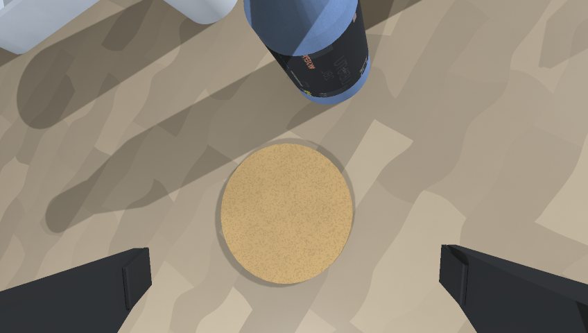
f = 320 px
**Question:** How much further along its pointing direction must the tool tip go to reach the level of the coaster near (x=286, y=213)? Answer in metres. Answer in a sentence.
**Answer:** The fingertips would draw even with the coaster near (x=286, y=213) after a forward move of 0.106 metres.

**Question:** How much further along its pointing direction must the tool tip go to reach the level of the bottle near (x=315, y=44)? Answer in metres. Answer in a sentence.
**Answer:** The fingertips would draw even with the bottle near (x=315, y=44) after a forward move of 0.050 metres.

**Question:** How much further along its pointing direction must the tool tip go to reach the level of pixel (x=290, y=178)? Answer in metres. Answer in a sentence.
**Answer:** The fingertips would draw even with pixel (x=290, y=178) after a forward move of 0.113 metres.

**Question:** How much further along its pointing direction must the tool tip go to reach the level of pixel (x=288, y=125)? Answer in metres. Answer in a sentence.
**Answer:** The fingertips would draw even with pixel (x=288, y=125) after a forward move of 0.131 metres.

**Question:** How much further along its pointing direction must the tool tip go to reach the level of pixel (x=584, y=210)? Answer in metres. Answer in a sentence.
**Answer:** The fingertips would draw even with pixel (x=584, y=210) after a forward move of 0.060 metres.

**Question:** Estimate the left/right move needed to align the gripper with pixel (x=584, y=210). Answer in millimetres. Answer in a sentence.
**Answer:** Taken left-right from the claw, pixel (x=584, y=210) is located 163 millimetres to the right.

